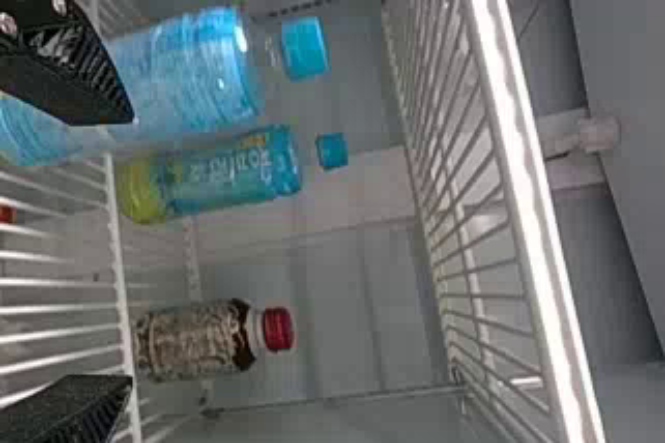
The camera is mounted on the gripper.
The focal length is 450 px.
How wide is the red-capped bottle near (199, 340) from the gripper's point of view?
A: 6.1 centimeters B: 29.3 centimeters C: 13.4 centimeters D: 64.3 centimeters
Answer:
A
From this vantage point, how far off is the red-capped bottle near (199, 340)?
A: 36.3 centimeters B: 319.0 centimeters C: 154.5 centimeters D: 74.9 centimeters
Answer:
A
